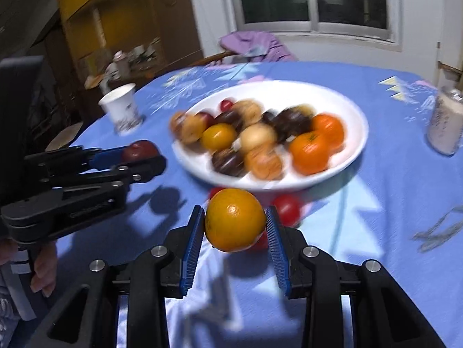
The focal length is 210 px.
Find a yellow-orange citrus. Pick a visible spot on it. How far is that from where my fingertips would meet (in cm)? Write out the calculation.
Where the fingertips would meet: pixel (237, 216), depth: about 12.9 cm
Yellow-orange citrus: pixel (235, 220), depth: about 11.1 cm
Ahead = object depth - fingertip depth = 11.1 - 12.9 = -1.8 cm
Right of the fingertips: about -0.1 cm
Down from the fingertips: about -0.3 cm
Distance = sqrt(ahead^2 + right^2 + down^2) = sqrt((-1.8)^2 + (-0.1)^2 + (-0.3)^2) = 1.8 cm
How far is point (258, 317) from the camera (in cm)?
12.5
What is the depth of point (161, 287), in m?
0.062
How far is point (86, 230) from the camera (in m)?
0.207
